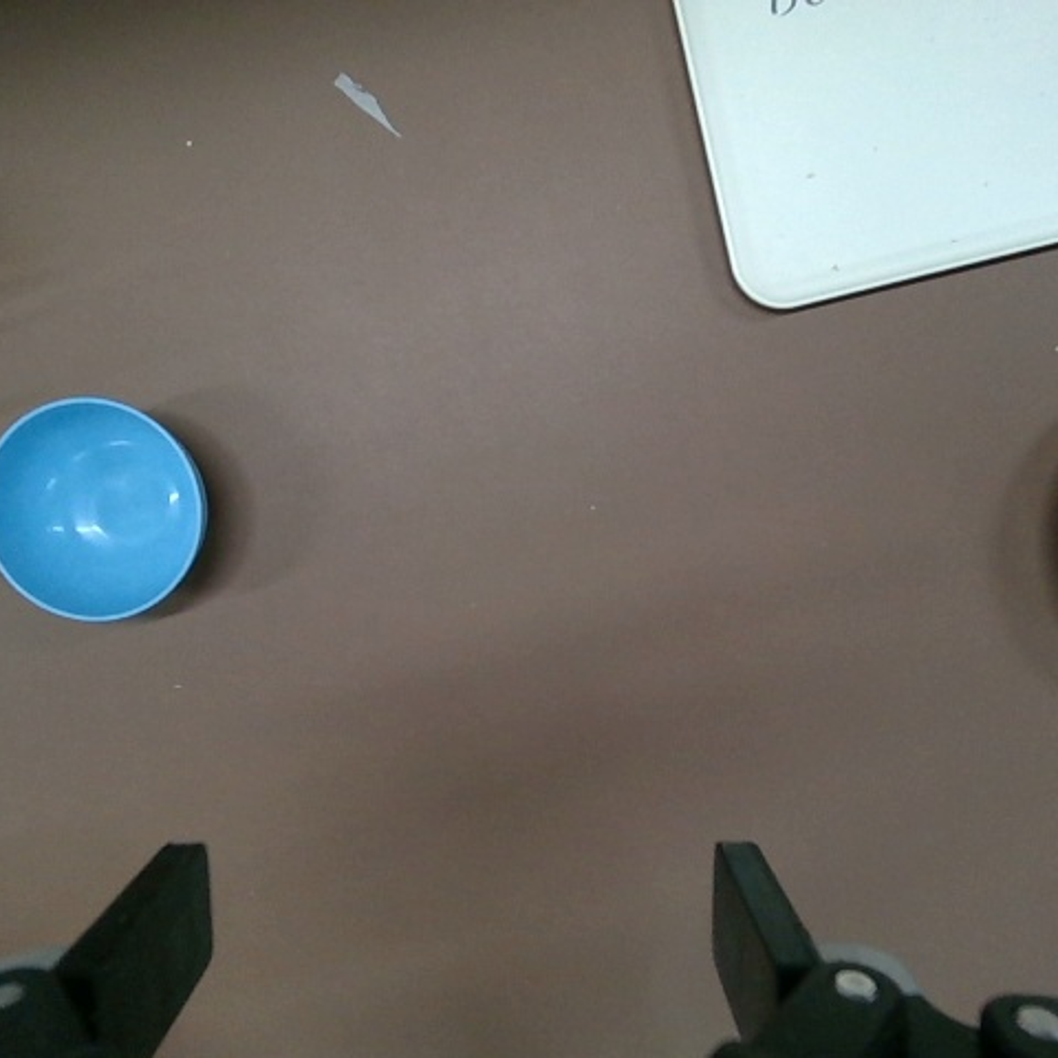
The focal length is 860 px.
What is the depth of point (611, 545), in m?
0.562
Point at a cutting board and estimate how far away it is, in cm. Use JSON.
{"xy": [895, 142], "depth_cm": 53.7}
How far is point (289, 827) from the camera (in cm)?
58.1
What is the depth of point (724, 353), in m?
0.550
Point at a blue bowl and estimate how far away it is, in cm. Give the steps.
Pixel: (93, 505)
Edges: (9, 428), (170, 589)
Apparent size = √((170 − 9)² + (589 − 428)²) = 228 px
Physical size ≈ 13.3 cm
Distance = focal length × physical size ÷ apparent size = 860 × 13.3 ÷ 228 = 50.2 cm
